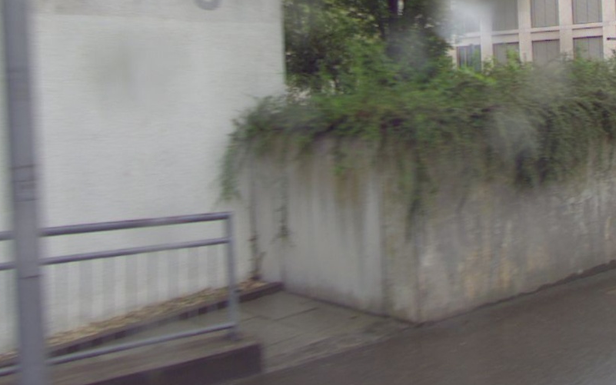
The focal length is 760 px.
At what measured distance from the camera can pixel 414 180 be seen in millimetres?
5234

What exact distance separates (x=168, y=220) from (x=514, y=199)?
9.05 ft

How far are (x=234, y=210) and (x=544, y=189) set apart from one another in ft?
8.62

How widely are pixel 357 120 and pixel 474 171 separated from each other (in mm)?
918

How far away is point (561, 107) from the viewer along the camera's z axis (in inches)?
250

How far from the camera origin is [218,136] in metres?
6.49

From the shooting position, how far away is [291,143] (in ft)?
20.4

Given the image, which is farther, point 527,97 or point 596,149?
point 596,149

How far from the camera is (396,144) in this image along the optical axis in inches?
209

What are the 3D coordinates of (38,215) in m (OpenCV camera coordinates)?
(-1.92, 0.15, 5.54)

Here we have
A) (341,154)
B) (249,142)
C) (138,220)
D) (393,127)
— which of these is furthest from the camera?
(249,142)

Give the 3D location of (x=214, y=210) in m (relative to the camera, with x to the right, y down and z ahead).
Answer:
(-0.79, 0.14, 6.52)

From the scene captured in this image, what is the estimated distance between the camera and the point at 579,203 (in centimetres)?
664

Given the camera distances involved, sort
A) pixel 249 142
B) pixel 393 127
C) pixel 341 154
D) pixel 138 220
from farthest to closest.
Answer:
pixel 249 142 > pixel 138 220 > pixel 341 154 > pixel 393 127

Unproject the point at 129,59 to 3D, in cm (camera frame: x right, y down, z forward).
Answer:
(-139, -100, 592)

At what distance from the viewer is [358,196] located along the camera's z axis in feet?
18.6

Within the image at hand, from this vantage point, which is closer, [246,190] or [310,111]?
[310,111]

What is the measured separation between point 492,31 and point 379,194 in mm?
47999

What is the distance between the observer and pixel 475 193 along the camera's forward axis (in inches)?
223

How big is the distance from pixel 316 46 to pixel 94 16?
17.0ft

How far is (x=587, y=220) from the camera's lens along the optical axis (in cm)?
673

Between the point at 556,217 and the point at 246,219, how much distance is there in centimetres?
264

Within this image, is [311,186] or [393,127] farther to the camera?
[311,186]
